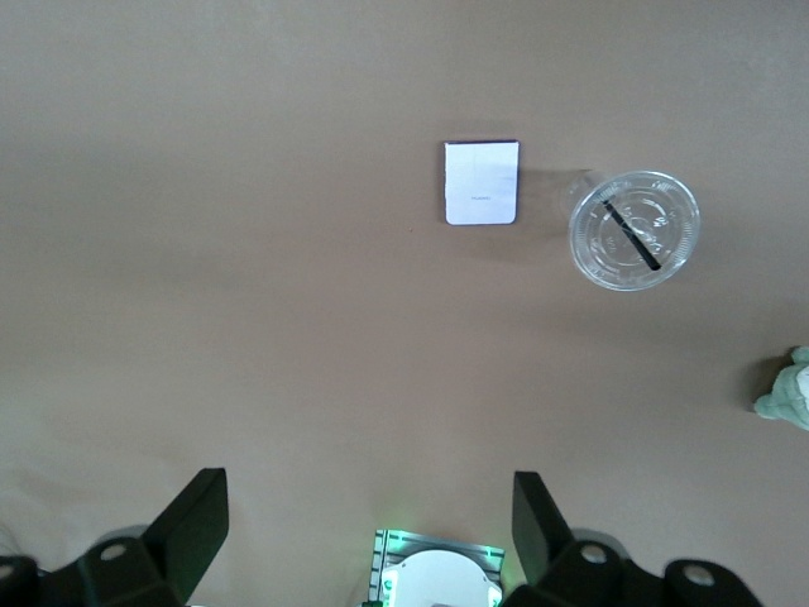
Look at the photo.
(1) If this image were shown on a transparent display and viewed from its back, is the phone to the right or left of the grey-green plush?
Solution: right
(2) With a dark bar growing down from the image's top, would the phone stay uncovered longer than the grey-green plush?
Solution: no
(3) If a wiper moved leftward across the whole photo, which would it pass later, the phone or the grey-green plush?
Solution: the phone
